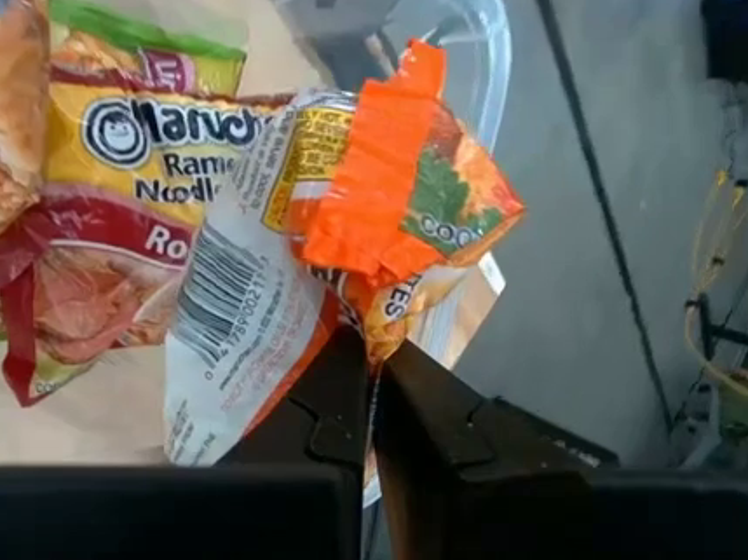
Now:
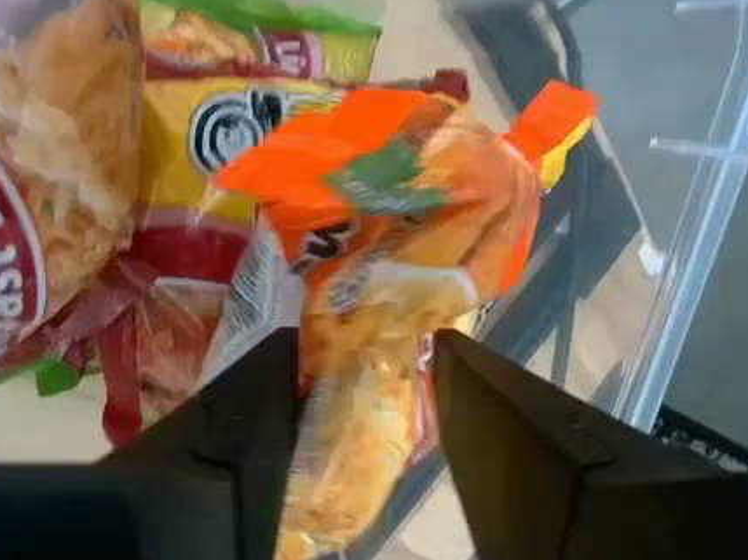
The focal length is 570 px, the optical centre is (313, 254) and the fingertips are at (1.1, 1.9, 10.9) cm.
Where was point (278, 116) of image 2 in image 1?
[153, 118]
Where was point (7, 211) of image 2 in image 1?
out of view
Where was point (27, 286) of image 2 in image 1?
out of view
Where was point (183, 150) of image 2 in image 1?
[77, 136]
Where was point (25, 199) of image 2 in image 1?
out of view
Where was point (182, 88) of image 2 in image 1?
[76, 89]
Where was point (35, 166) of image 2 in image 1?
out of view
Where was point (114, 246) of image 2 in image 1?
[26, 199]
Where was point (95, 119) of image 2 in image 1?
[14, 97]
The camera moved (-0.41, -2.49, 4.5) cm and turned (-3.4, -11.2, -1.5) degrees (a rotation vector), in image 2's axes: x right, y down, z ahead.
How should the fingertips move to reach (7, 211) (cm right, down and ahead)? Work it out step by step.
Same point in image 1: out of view, so can't triangulate
Depth by eye ≈ 10.6 cm
Right of the camera = (x - centre x) · depth / focal length = (7 - 313) · 10.6 / 570 = -5.7 cm
Down from the camera = (y - centre y) · depth / focal length = (211 - 254) · 10.6 / 570 = -0.8 cm
From the fingertips = (right, down, depth) - fingertips = (-5.7, -0.8, 10.6) - (1.1, 1.9, 10.9) = (-6.8, -2.7, -0.3) cm
Between the fingers? no
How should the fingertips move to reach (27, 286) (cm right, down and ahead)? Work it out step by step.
Same point in image 1: out of view, so can't triangulate
Depth by eye ≈ 11.5 cm
Right of the camera = (x - centre x) · depth / focal length = (27 - 313) · 11.5 / 570 = -5.8 cm
Down from the camera = (y - centre y) · depth / focal length = (286 - 254) · 11.5 / 570 = 0.6 cm
From the fingertips = (right, down, depth) - fingertips = (-5.8, 0.6, 11.5) - (1.1, 1.9, 10.9) = (-6.9, -1.3, 0.6) cm
Between the fingers? no
